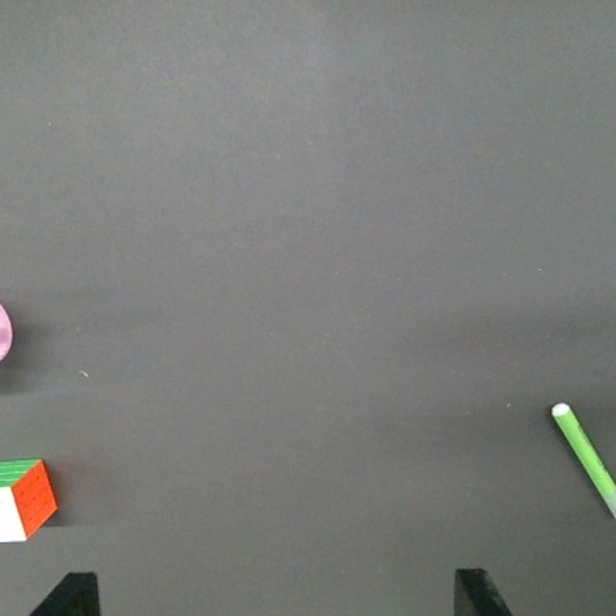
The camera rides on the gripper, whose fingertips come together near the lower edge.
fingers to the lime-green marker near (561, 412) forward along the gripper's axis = 375 mm
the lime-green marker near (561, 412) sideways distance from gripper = 226 mm right
